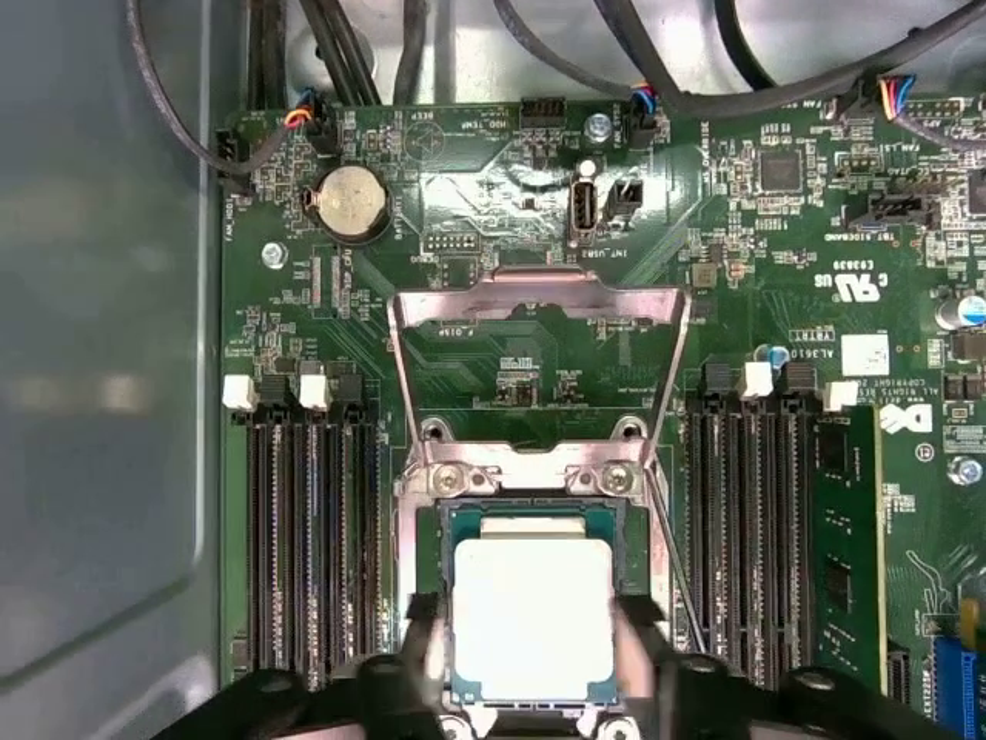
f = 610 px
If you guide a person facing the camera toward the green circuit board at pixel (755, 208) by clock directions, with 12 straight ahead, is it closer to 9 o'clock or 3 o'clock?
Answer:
9 o'clock
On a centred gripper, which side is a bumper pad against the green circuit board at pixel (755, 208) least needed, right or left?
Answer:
left
